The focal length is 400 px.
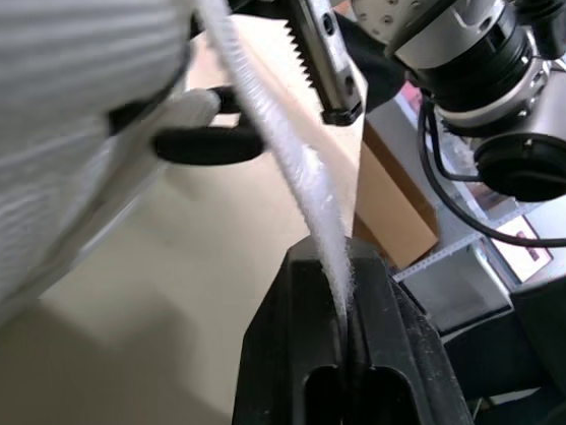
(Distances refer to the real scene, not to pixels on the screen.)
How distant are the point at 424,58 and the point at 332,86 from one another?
0.359 ft

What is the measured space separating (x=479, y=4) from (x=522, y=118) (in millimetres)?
73

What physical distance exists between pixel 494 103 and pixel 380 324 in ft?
0.64

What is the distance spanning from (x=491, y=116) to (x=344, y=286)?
0.637ft

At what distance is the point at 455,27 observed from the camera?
0.595 feet

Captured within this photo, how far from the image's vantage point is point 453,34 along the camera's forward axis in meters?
0.18

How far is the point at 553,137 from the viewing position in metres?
0.21

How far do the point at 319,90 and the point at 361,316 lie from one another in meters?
0.08

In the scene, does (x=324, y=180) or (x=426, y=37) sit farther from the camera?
(x=426, y=37)

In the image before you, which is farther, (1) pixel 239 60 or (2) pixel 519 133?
(2) pixel 519 133

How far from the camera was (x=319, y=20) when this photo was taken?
106 mm

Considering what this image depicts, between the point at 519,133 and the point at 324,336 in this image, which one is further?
the point at 519,133

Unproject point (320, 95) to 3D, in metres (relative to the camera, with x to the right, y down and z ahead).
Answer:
(0.011, -0.035, 0.118)

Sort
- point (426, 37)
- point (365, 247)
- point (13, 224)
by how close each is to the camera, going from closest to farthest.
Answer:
1. point (13, 224)
2. point (365, 247)
3. point (426, 37)

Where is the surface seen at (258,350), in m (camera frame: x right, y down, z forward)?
(-0.004, 0.021, 0.062)

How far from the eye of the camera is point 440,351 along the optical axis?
6.3 cm

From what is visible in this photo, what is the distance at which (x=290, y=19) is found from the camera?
108 mm

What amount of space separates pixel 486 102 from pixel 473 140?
3.2cm

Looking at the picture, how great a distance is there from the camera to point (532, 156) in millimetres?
211

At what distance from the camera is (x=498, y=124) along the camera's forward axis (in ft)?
0.72

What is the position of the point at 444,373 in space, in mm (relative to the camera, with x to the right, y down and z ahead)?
(25, 24, 60)

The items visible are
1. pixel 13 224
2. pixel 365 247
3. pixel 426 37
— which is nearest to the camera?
pixel 13 224

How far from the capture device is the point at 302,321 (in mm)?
61
